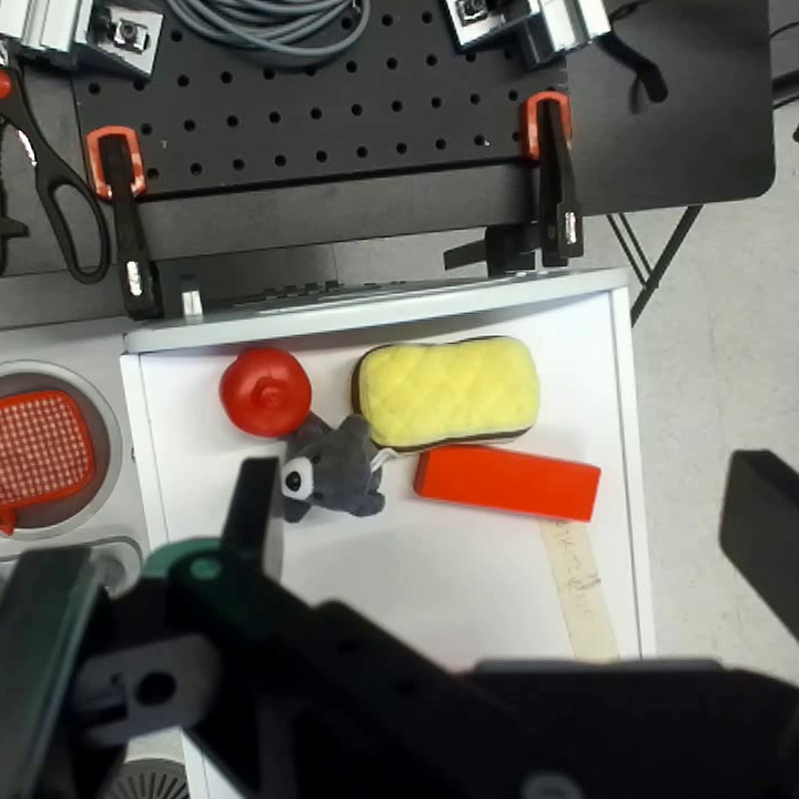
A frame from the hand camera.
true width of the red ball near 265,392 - 0.039 m.
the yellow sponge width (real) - 0.044 m.
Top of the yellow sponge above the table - 0.183 m.
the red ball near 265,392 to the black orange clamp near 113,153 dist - 0.205 m.
